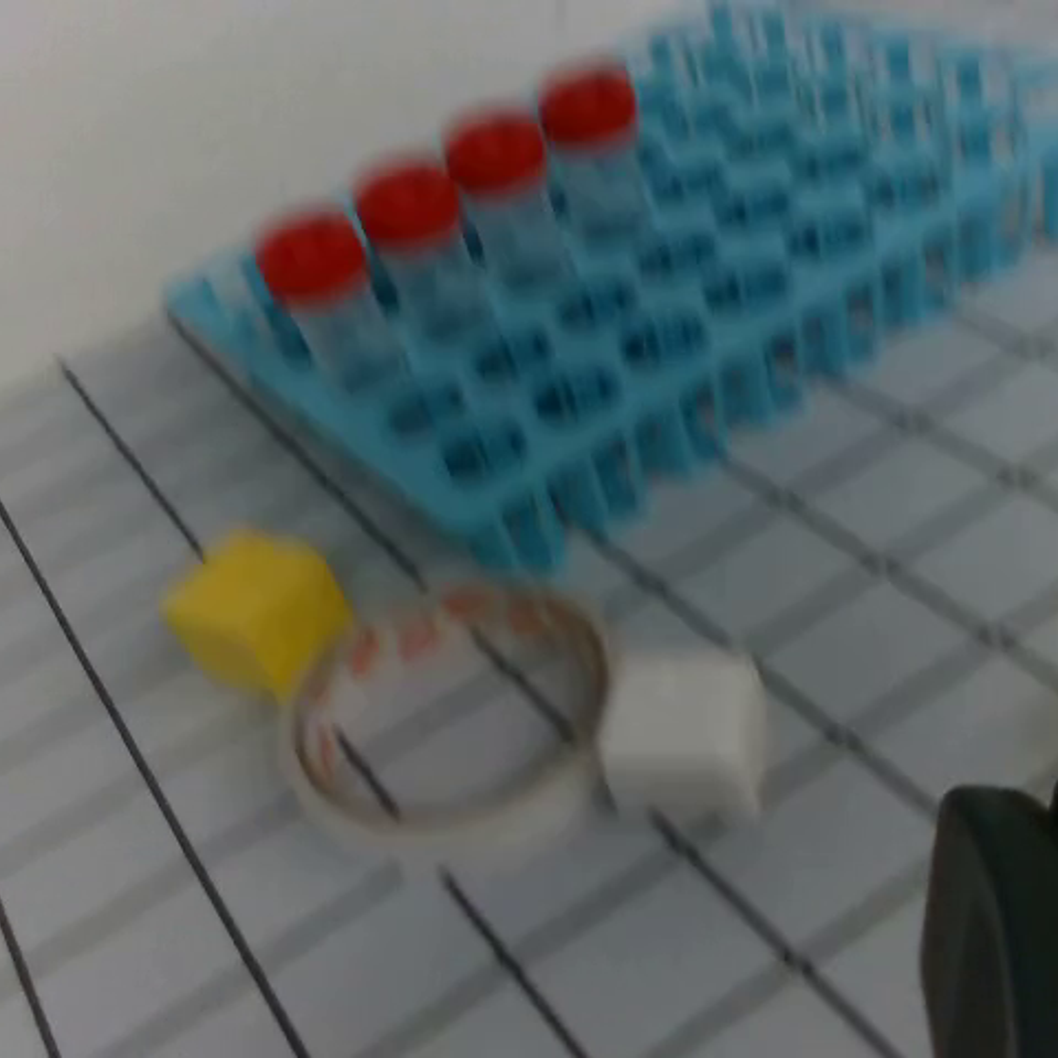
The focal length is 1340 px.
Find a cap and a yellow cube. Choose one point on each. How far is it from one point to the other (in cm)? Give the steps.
Cap: pixel (311, 258), depth ≈ 38.4 cm
Yellow cube: pixel (258, 611), depth ≈ 37.6 cm
Difference in the image plane ≈ 10.1 cm
Depth difference = 38.4 - 37.6 = 0.8 cm
Total distance = sqrt(difference in the image plane^2 + depth difference^2) = sqrt(10.1^2 + 0.8^2) = 10.1 cm
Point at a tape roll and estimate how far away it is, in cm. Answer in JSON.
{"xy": [536, 810], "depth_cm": 32.7}
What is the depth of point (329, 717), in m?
0.381
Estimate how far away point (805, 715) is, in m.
0.347
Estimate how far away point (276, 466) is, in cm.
49.7
